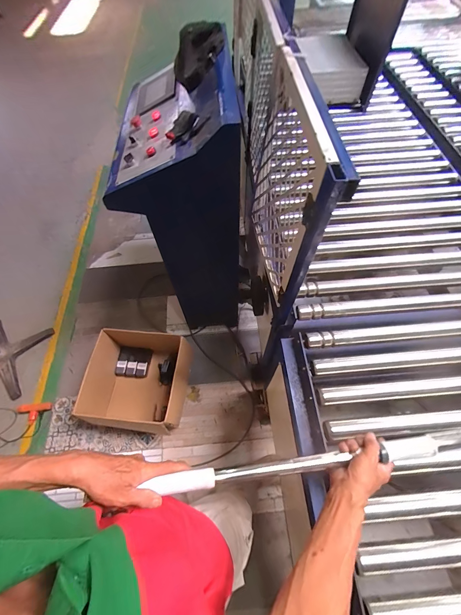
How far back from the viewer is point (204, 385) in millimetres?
1442

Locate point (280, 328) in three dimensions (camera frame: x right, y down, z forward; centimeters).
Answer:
(15.6, 6.4, 81.1)

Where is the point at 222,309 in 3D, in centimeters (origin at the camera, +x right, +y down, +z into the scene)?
(-4.5, 1.2, 153.4)

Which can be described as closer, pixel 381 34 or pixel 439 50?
pixel 381 34

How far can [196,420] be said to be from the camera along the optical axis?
135.7 cm

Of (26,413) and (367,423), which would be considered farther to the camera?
(26,413)

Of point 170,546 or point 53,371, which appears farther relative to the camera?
point 53,371

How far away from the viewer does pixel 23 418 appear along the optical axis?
137.7 centimetres

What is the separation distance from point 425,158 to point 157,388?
5.441 ft

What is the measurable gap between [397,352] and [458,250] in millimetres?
492

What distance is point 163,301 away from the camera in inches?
65.68

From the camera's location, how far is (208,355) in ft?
4.956

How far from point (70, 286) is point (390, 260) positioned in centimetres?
199.5

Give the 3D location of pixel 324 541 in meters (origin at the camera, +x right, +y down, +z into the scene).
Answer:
(0.133, 0.332, 0.369)

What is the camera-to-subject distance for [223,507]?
2.226ft

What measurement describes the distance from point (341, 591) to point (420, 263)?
91.0 centimetres

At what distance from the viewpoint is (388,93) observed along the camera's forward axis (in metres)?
1.319

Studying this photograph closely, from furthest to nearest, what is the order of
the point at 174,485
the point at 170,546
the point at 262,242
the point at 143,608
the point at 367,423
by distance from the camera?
1. the point at 262,242
2. the point at 367,423
3. the point at 174,485
4. the point at 170,546
5. the point at 143,608

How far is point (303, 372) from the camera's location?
72.5 cm

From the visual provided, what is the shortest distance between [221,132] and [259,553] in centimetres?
153.1

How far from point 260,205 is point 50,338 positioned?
5.026ft

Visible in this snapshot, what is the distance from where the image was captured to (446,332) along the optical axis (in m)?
0.744

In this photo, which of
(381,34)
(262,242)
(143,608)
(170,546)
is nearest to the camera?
(143,608)
